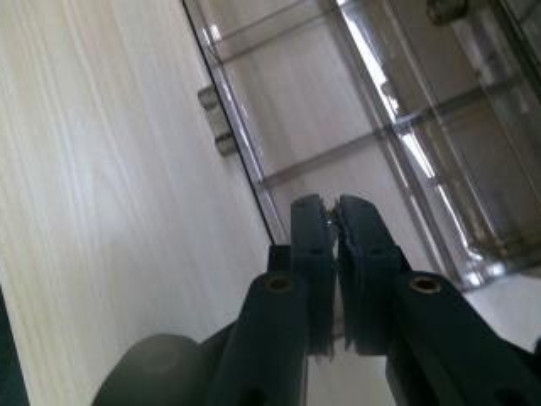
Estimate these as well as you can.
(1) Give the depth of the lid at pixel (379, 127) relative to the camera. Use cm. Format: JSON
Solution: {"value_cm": 17}
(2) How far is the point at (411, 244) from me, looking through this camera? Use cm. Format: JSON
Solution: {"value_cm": 17}
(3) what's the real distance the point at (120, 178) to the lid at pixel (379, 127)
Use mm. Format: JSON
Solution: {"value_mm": 137}
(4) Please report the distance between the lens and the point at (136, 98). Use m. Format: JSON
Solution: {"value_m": 0.21}
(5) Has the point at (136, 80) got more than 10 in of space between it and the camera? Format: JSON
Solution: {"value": false}
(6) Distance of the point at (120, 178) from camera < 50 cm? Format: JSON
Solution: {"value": true}
